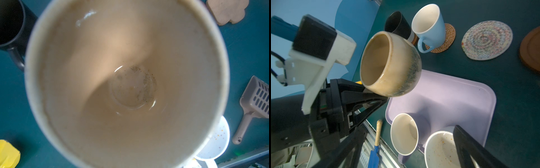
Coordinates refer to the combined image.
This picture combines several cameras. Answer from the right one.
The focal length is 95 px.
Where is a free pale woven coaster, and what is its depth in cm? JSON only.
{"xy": [487, 40], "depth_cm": 25.1}
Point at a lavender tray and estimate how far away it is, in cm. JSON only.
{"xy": [452, 94], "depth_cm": 26.9}
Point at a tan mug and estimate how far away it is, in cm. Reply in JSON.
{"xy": [390, 63], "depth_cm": 12.2}
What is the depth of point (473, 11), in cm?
29.5
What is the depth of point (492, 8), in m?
0.266
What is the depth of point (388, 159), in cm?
34.1
